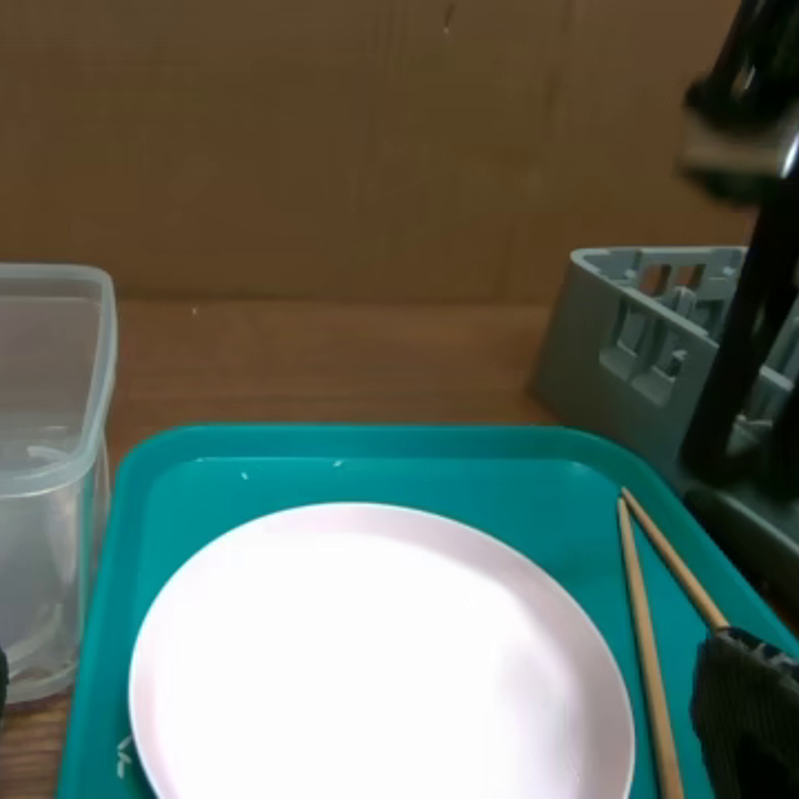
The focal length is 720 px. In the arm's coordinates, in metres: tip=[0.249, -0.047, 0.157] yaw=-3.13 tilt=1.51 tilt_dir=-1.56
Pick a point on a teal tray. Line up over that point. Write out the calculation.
Teal tray: pixel (524, 480)
Where the gripper would land: below the picture
Offset right in the picture ≈ 0.119 m
Offset up in the picture ≈ 0.279 m
Picture right, in the arm's axes = (cos(yaw), sin(yaw)) = (cos(-3.13), sin(-3.13)) = (-1.000, -0.012)
Picture up, in the arm's axes = (-sin(yaw), cos(yaw)) = (0.012, -1.000)
Move = offset right * picture right + offset up * picture up = 0.119 * (-1.000, -0.012) + 0.279 * (0.012, -1.000) = (-0.116, -0.280) m
Target = tip + move = (0.249, -0.047) + (-0.116, -0.280) = (0.133, -0.327) m
Length of the move = sqrt((-0.116)^2 + (-0.280)^2) = 0.303 m
Lined up before moving (within 0.02 m)? 0.303 >= 0.02, so no
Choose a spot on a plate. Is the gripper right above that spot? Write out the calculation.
Plate: pixel (373, 662)
Where the gripper would land: below the picture
Offset right in the picture ≈ 0.028 m
Offset up in the picture ≈ 0.136 m
Picture right, in the arm's axes = (cos(yaw), sin(yaw)) = (cos(-3.13), sin(-3.13)) = (-1.000, -0.012)
Picture up, in the arm's axes = (-sin(yaw), cos(yaw)) = (0.012, -1.000)
Move = offset right * picture right + offset up * picture up = 0.028 * (-1.000, -0.012) + 0.136 * (0.012, -1.000) = (-0.026, -0.136) m
Target = tip + move = (0.249, -0.047) + (-0.026, -0.136) = (0.223, -0.183) m
Length of the move = sqrt((-0.026)^2 + (-0.136)^2) = 0.138 m
Lined up (within 0.02 m)? 0.138 >= 0.02, so no
